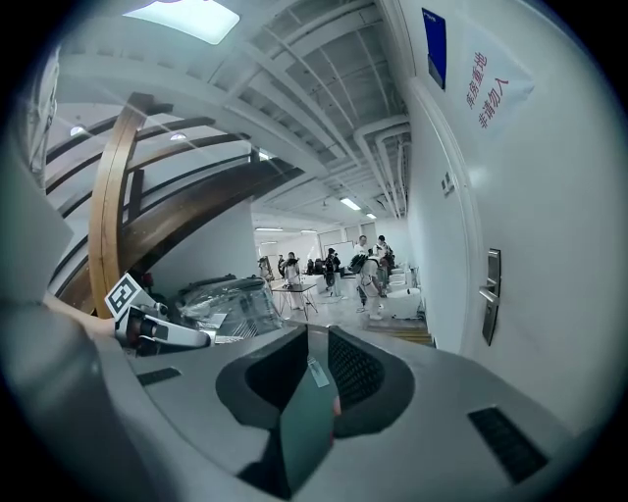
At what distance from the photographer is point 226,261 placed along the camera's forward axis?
2.120m

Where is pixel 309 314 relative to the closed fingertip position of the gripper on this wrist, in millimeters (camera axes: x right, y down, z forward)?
(-165, 1500, 3412)

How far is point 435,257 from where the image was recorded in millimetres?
1345

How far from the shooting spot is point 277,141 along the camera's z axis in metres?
1.256

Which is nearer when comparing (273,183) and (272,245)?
(273,183)

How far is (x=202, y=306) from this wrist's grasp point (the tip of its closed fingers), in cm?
101.1

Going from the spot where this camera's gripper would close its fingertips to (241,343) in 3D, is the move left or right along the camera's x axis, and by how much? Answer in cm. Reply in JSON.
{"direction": "left", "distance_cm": 3.8}

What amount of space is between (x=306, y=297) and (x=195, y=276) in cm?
281.6

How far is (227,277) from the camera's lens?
1840 millimetres

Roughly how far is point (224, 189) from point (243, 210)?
5.756ft

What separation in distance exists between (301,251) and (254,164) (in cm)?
362.4

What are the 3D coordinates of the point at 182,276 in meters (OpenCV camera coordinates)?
(-1.722, 0.324, 1.506)

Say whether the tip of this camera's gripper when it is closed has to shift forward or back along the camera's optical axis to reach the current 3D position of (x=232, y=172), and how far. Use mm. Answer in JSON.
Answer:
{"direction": "forward", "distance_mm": 925}

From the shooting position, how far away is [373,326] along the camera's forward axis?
2.464 m

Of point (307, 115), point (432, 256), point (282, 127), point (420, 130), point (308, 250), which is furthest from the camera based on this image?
point (308, 250)

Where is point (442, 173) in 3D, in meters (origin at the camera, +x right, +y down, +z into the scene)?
(0.725, -0.456, 0.646)

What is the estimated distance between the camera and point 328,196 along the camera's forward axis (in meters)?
3.234

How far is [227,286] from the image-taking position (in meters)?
0.950

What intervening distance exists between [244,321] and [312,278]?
358.0 centimetres

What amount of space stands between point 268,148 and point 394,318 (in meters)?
3.405

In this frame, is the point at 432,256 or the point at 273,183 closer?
the point at 432,256

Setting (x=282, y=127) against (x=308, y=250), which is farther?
(x=308, y=250)

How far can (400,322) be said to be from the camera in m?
2.411

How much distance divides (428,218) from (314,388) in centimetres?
212.5

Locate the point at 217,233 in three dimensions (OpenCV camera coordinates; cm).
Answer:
(-153.3, -27.7, 204.3)

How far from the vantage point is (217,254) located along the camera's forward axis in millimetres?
2004

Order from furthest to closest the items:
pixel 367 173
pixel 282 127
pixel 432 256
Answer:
pixel 367 173 → pixel 432 256 → pixel 282 127
